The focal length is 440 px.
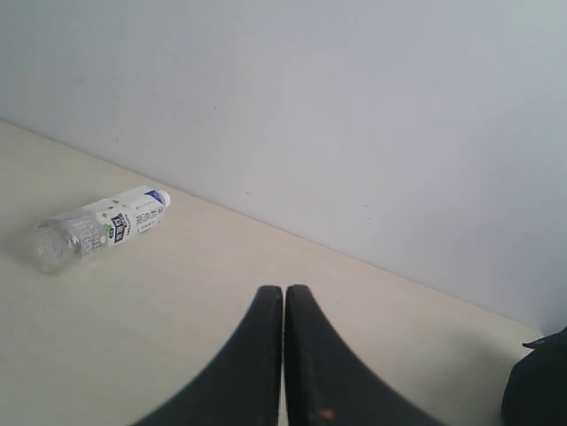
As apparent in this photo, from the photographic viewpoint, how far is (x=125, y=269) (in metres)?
0.55

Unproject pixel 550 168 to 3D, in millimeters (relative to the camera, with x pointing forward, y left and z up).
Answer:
(642, -391, 40)

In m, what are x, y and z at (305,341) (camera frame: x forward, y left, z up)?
(0.087, -0.005, -0.029)

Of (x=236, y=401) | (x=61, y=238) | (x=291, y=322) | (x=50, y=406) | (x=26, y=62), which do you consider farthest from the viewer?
(x=26, y=62)

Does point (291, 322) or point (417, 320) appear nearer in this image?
point (291, 322)

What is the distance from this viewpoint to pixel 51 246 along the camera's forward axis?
490mm

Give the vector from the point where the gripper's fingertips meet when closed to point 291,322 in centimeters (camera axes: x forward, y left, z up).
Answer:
(-2.3, 0.0, 0.6)

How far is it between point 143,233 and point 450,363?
46.6 cm

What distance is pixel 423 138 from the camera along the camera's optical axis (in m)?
0.66

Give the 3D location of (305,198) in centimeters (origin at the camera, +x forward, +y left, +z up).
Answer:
(74.3, -3.9, -0.5)

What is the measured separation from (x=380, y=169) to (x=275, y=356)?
634 mm

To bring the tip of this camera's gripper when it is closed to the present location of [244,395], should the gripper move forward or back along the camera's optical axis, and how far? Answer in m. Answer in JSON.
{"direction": "back", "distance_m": 0.052}

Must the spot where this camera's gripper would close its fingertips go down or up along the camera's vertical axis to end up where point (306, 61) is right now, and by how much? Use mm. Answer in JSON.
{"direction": "up", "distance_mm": 232}

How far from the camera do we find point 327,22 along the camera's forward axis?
0.62 metres

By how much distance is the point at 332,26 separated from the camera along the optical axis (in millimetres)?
622

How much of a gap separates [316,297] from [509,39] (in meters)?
0.44

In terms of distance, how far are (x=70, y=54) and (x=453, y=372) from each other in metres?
0.75

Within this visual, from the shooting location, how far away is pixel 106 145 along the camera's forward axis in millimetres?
780

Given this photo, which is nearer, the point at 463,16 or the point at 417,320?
the point at 463,16

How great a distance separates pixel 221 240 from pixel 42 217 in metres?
0.25

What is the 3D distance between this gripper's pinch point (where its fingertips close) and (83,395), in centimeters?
35.5

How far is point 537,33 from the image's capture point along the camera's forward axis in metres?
0.57

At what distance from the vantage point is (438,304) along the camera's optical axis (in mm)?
732

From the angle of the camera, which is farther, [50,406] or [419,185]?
[419,185]

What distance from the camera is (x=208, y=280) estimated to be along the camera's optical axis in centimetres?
58.8

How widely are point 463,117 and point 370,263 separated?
11.27 inches

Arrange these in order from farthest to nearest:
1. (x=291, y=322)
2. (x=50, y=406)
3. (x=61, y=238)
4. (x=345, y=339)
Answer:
(x=345, y=339), (x=61, y=238), (x=50, y=406), (x=291, y=322)
